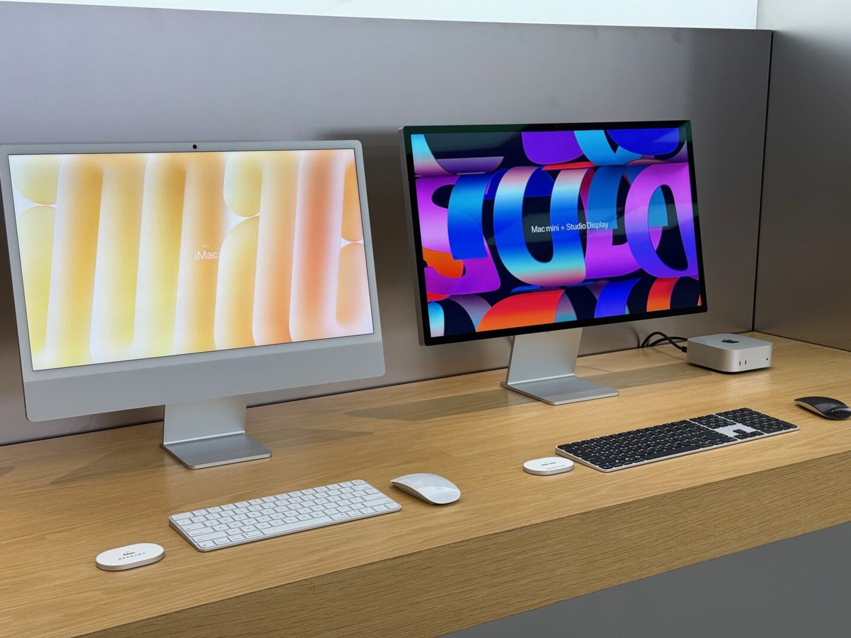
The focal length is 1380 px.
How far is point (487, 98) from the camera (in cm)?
242.2
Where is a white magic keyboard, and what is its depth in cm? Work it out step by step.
Position in the image: (281, 514)
Opposite edges: (179, 531), (395, 501)
Size in pixels = √((395 - 179)² + (531 - 501)²) = 218 px
Physical size ≈ 27.5 cm
Distance from the camera = focal length × physical size / size in pixels = 1380 × 27.5 / 218 = 174.1 cm
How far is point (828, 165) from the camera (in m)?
2.617
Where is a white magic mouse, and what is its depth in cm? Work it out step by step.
Position in the image: (429, 487)
Opposite edges: (390, 481), (460, 495)
Size in pixels = √((460 - 390)² + (495 - 481)²) = 71 px
Physical size ≈ 9.3 cm
Distance from the camera = focal length × physical size / size in pixels = 1380 × 9.3 / 71 = 180.8 cm
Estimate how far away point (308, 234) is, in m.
2.011
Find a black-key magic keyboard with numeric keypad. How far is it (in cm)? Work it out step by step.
Position in the image: (673, 440)
Opposite edges: (557, 453), (796, 426)
Size in pixels = √((796 - 557)² + (453 - 426)²) = 241 px
Physical size ≈ 34.6 cm
Distance from the camera = focal length × physical size / size in pixels = 1380 × 34.6 / 241 = 198.1 cm
